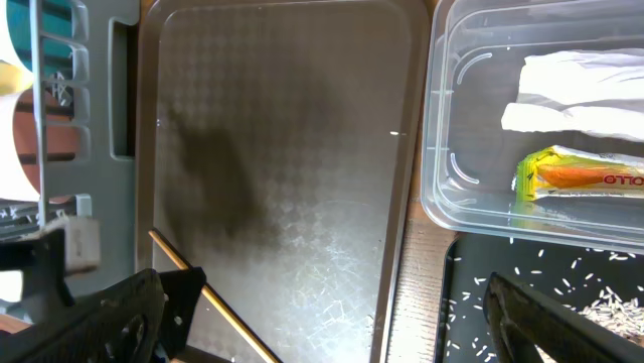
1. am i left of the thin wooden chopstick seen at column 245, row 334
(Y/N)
N
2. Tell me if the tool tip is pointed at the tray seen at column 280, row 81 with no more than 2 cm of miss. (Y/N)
N
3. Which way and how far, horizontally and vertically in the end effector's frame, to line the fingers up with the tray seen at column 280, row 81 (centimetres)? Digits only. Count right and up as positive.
[-3.9, 2.7]
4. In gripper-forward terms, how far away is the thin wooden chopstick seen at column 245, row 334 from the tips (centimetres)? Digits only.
18.0
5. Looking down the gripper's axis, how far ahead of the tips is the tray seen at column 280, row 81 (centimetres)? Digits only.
25.2
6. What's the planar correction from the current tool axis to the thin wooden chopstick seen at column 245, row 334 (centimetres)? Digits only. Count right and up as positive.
[-8.2, -22.8]
